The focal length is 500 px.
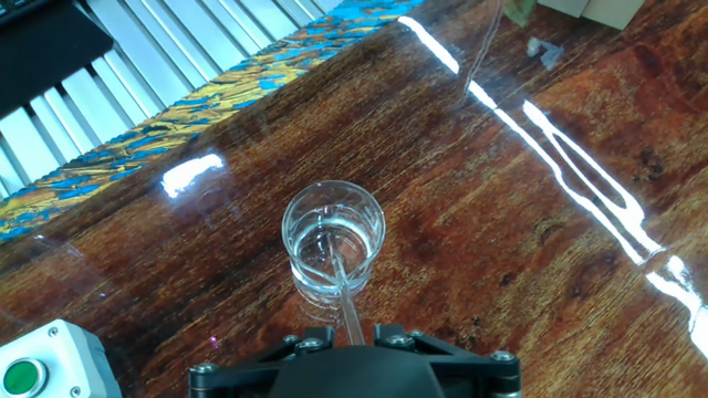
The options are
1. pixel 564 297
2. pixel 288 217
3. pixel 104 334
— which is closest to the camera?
pixel 288 217

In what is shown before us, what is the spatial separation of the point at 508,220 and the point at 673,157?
0.23 meters

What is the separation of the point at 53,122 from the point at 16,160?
5.7cm

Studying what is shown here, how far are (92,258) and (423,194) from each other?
13.64 inches

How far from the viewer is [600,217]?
55.6 cm

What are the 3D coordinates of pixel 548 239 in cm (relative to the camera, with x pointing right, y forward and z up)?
(20.5, 54.1, -3.6)

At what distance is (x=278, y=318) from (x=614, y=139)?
0.44 m

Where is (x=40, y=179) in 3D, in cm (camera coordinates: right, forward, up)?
(-32.5, 51.2, 2.7)

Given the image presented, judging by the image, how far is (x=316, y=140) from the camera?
0.57 meters

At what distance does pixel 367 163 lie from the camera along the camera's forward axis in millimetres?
564

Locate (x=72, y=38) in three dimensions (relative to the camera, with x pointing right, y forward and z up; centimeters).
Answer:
(-34.9, 61.2, 20.6)

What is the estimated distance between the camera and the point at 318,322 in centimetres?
48.7

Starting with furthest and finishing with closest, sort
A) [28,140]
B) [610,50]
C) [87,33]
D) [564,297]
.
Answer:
[610,50] > [87,33] > [28,140] > [564,297]

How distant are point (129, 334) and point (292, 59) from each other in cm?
36.3

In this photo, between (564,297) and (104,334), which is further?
(564,297)

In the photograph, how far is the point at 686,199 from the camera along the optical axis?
0.57m

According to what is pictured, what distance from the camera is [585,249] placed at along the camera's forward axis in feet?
1.77

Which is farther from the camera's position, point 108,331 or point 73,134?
point 73,134

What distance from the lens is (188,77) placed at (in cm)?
59.8

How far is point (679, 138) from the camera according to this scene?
1.993ft

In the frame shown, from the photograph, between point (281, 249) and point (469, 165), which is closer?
point (281, 249)

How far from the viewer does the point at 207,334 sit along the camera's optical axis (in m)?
0.47

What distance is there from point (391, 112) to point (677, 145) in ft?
1.14
